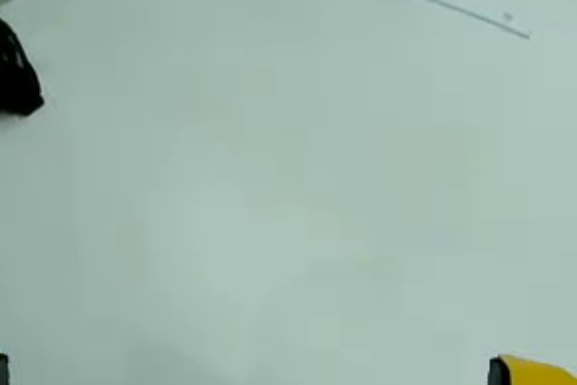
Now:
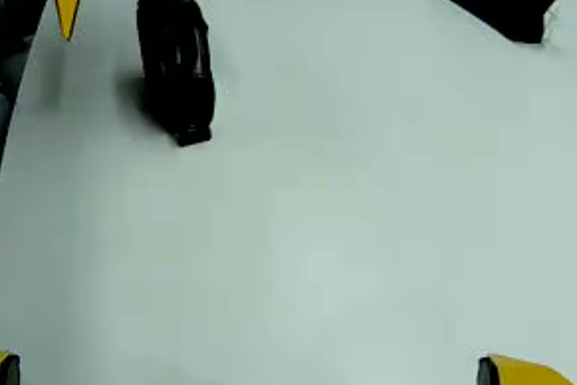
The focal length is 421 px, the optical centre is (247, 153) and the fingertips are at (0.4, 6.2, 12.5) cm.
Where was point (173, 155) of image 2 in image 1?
[26, 124]
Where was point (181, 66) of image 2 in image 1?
[8, 62]
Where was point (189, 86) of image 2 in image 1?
[18, 77]
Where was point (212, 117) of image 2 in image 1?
[40, 89]
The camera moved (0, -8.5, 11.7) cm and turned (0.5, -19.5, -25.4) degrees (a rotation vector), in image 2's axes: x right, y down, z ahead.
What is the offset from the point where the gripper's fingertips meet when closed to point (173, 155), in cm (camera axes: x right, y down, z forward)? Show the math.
In image 1: (26, 124)
Lens distortion: too large to triangulate
Estimated depth ≈ 27.9 cm
Right of the camera = (x − centre x) × depth ÷ focal length = (173 − 247) × 27.9 ÷ 421 = -4.9 cm
Down from the camera = (y − centre y) × depth ÷ focal length = (155 − 153) × 27.9 ÷ 421 = 0.1 cm
From the fingertips = (right, down, depth) − fingertips = (-4.9, 0.1, 27.9) − (0.4, 6.2, 12.5) = (-5.3, -6.1, 15.4) cm
Between the fingers? no
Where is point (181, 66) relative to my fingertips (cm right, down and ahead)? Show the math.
In image 1: (8, 62)
Lens distortion: too large to triangulate
Estimated depth ≈ 28.0 cm
Right of the camera ≈ -4.5 cm
Down from the camera ≈ -5.9 cm
From the fingertips = (right, down, depth) − fingertips = (-4.5, -5.9, 28.0) − (0.4, 6.2, 12.5) = (-4.9, -12.1, 15.5) cm
Between the fingers? no
